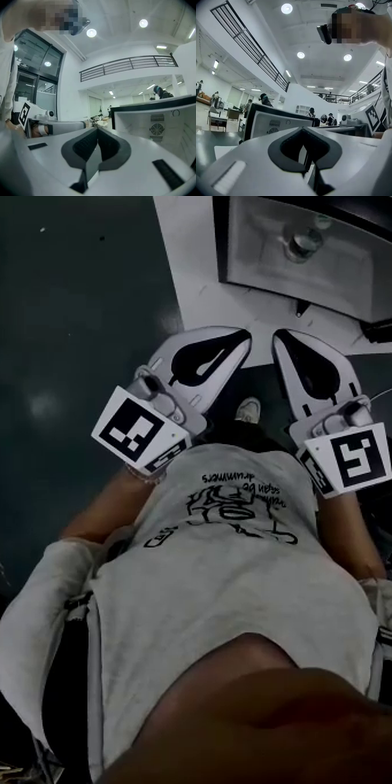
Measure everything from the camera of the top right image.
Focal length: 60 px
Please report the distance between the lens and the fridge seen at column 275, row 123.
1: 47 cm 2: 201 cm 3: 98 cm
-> 1: 47 cm
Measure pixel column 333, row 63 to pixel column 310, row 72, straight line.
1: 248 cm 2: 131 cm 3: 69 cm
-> 1: 248 cm
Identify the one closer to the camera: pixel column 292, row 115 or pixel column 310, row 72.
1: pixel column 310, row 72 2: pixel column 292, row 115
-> 2: pixel column 292, row 115
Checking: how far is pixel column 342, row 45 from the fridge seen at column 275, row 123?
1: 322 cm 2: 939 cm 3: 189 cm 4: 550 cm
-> 4: 550 cm
